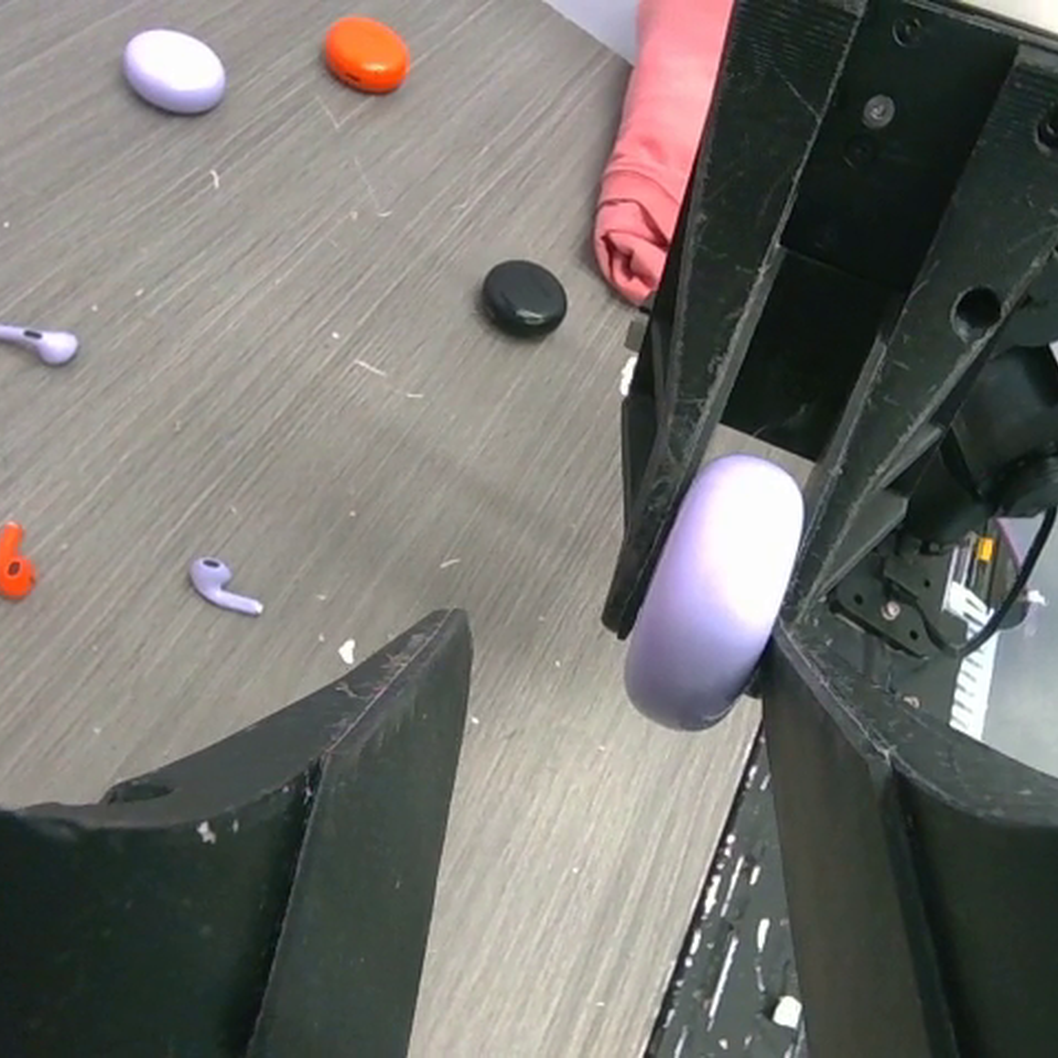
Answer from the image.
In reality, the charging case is 0.048 metres wide.
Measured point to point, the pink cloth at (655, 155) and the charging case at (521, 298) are 0.153 metres apart.
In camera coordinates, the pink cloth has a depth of 0.552 metres.
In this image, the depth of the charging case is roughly 0.482 metres.
